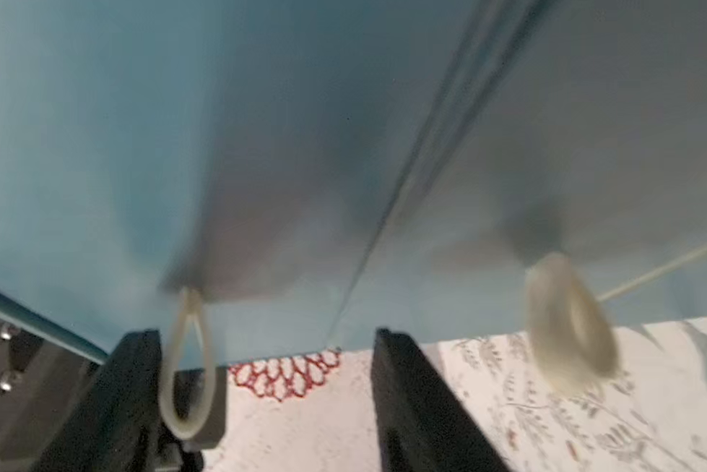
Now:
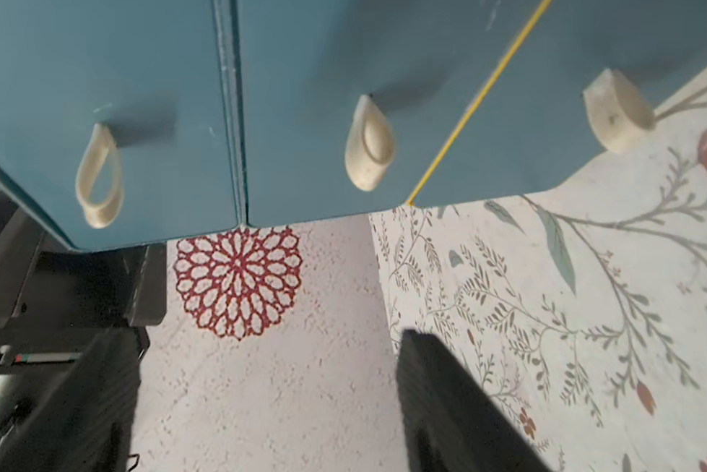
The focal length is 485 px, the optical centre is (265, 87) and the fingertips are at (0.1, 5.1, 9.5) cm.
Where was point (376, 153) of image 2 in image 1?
[584, 342]
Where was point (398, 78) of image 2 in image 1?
[591, 235]
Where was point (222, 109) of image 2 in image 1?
[353, 267]
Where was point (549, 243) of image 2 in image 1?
out of view
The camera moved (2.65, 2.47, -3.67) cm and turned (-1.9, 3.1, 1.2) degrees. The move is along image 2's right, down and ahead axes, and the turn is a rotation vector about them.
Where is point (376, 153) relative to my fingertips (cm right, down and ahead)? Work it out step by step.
Match in image 1: (584, 342)
Lens distortion: small
With the camera's turn undone = (584, 342) rotated by (1.9, -3.1, -1.2) degrees = (548, 308)
Shift in x = 548 - 376 = 172 px
Pixels from centre = 548 - 265 = 283 px
Depth = (focal length · move right - pixels from centre · move ahead) / shift = (485 · 2.65 - 283 · (-3.67)) / 172 = (1285.25 - (-1038.61)) / 172 = 2323.86 / 172 = 13.5 cm
Right of the camera = (x - centre x) · depth / focal length = (376 - 265) · 13.5 / 485 = 3.1 cm
Down from the camera = (y - centre y) · depth / focal length = (153 - 87) · 13.5 / 485 = 1.8 cm
Offset = (right, down, depth) - fingertips = (3.1, 1.8, 13.5) - (0.1, 5.1, 9.5) = (3.0, -3.3, 4.0) cm
Would the fingertips close on that exact spot? no
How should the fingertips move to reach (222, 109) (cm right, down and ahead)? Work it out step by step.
Match in image 1: (353, 267)
Lens distortion: small
With the camera's turn undone = (353, 267) rotated by (1.9, -3.1, -1.2) degrees = (329, 246)
Shift in y = 246 - 109 = 137 px
Pixels from centre = 246 - 87 = 159 px
Depth = (focal length · move down - pixels from centre · move ahead) / shift = (485 · 2.47 - 159 · (-3.67)) / 137 = (1197.95 - (-583.53)) / 137 = 1781.48 / 137 = 13.0 cm
Right of the camera = (x - centre x) · depth / focal length = (222 - 265) · 13.0 / 485 = -1.2 cm
Down from the camera = (y - centre y) · depth / focal length = (109 - 87) · 13.0 / 485 = 0.6 cm
Offset = (right, down, depth) - fingertips = (-1.2, 0.6, 13.0) - (0.1, 5.1, 9.5) = (-1.3, -4.5, 3.5) cm
Would the fingertips close on that exact spot? no
